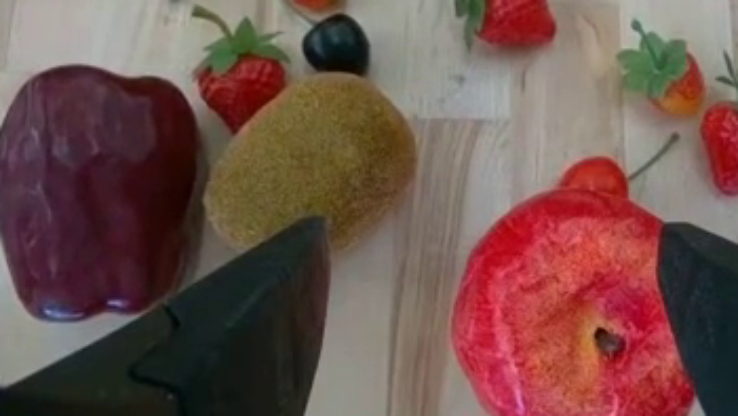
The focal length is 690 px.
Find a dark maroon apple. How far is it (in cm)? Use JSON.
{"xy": [93, 157], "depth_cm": 20.8}
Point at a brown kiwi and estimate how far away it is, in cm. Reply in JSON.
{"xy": [317, 157], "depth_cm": 21.2}
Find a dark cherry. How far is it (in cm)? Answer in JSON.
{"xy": [336, 47], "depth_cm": 25.4}
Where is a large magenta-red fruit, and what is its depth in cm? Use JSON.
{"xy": [561, 330], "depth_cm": 18.4}
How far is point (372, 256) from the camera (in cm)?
25.5
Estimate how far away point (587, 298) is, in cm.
18.4
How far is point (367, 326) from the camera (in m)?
0.250
